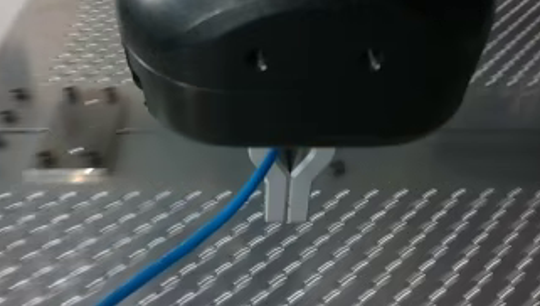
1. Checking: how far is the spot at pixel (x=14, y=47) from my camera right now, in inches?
18.2
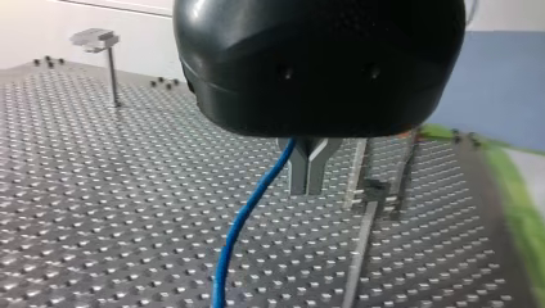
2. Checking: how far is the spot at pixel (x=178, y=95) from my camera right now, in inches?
26.6
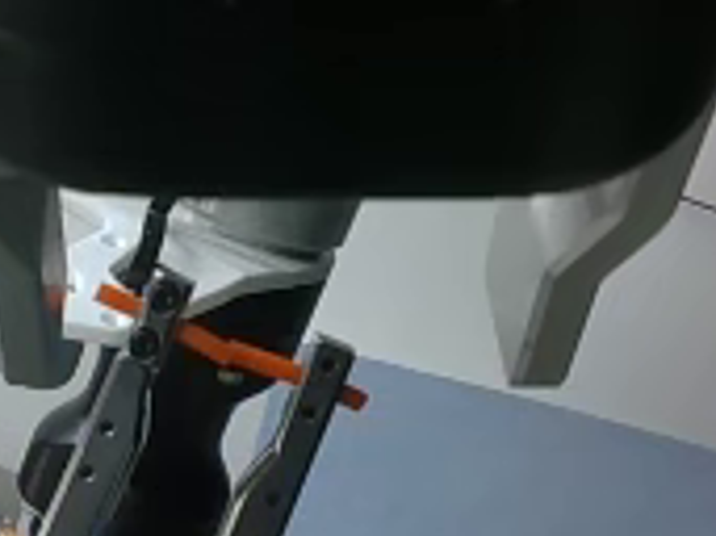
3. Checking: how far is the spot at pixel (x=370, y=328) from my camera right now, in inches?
48.2
